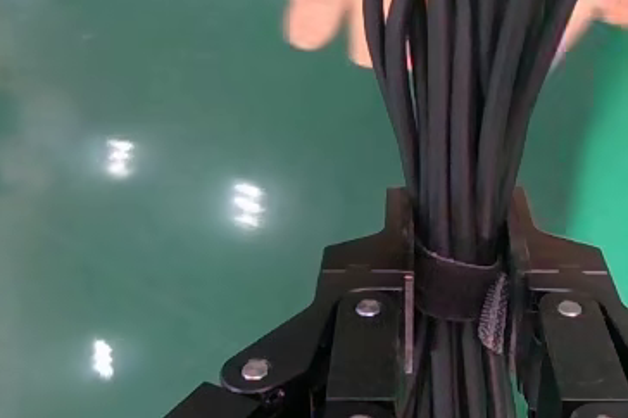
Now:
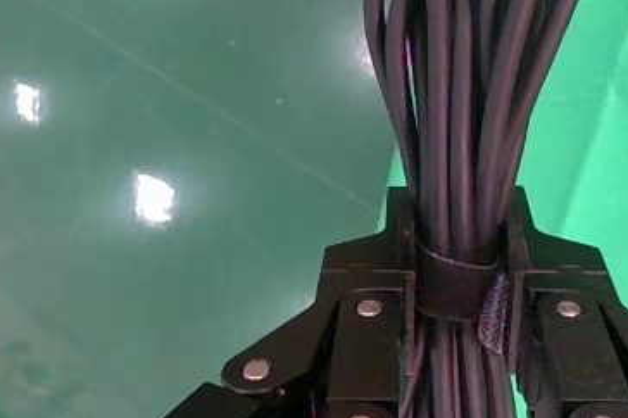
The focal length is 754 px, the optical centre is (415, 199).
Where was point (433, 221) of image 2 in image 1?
on the gripper
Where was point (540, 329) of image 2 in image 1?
on the gripper
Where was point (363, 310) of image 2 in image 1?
on the gripper
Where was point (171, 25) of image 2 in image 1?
hidden
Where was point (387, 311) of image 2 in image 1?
on the gripper
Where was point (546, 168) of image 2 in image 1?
out of view
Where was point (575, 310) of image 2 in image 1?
on the gripper
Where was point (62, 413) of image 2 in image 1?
out of view
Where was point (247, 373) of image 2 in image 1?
on the gripper
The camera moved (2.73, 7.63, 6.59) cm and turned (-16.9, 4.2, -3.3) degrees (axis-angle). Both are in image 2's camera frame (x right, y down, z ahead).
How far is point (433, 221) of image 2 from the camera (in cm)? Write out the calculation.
Same point in image 1: it moves with the camera, so can't triangulate
Estimated depth ~ 14.8 cm
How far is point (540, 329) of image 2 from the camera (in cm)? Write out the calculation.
Same point in image 1: it moves with the camera, so can't triangulate
Estimated depth ~ 11.8 cm
